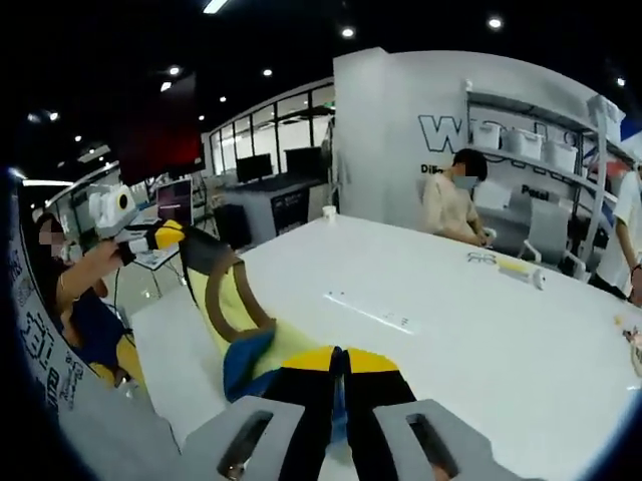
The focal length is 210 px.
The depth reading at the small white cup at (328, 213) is 1.1 m.
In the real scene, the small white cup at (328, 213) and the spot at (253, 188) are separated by 1.8 m, point to point.
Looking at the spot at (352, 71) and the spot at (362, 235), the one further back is the spot at (352, 71).
